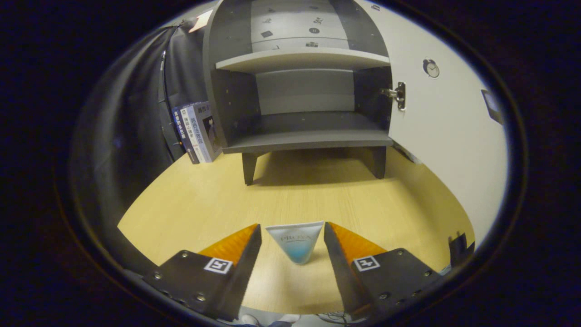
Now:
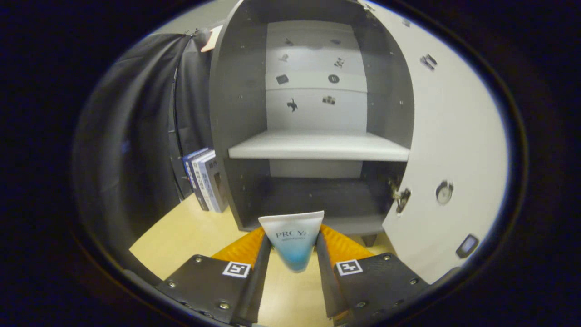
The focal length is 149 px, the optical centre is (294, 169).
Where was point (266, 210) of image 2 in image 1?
[256, 131]
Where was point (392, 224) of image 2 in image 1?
[400, 125]
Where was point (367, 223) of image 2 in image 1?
[371, 134]
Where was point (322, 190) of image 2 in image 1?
[316, 117]
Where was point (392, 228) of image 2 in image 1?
[401, 130]
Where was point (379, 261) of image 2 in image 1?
on the gripper
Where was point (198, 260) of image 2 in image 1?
on the gripper
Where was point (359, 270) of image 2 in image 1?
on the gripper
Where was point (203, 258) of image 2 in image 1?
on the gripper
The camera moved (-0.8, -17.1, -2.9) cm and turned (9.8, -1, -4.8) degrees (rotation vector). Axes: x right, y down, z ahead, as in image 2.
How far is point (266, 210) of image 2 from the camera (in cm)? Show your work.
Match in image 1: (256, 131)
Lens distortion: too large to triangulate
Depth by eye ≈ 38.1 cm
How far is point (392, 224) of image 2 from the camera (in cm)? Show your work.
Match in image 1: (400, 125)
Lens distortion: too large to triangulate
Depth by eye ≈ 24.8 cm
